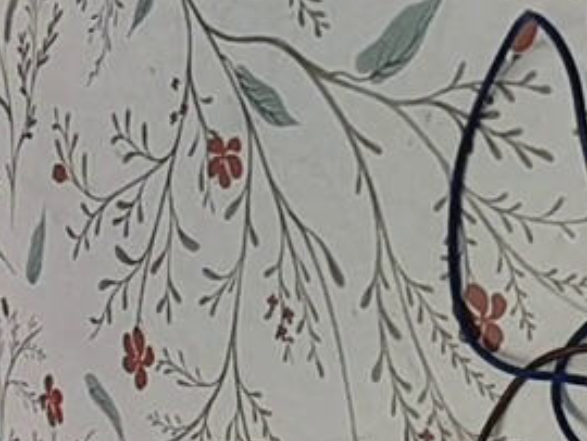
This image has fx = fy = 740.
### Looking at this photo, what's the depth of the spot at [542, 61]? Give it in m. Leave out the unit.
0.146

### quick q: the spot at [411, 118] under 0.08 metres from the cam? Write 1 for yes and 0 for no.
0

### At what distance from the camera does the spot at [366, 42] appear? Give it in m. Leave out the unit.
0.177

### Find which of the spot at [96, 240] and the spot at [385, 394] lies farther from the camera.
spot at [96, 240]

